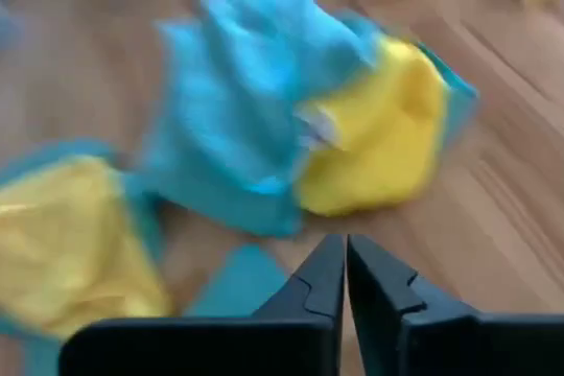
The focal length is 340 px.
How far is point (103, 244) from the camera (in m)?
0.257
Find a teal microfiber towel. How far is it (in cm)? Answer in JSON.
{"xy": [268, 52], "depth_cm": 21.8}
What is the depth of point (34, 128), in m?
0.365
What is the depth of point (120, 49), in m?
0.368
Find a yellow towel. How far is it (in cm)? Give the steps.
Location: (366, 173)
Endpoints: (367, 207), (380, 41)
Apparent size = √((380 − 367)² + (207 − 41)²) = 167 px
Real size ≈ 10.5 cm
Depth = focal length × real size ÷ apparent size = 340 × 10.5 ÷ 167 = 21.4 cm
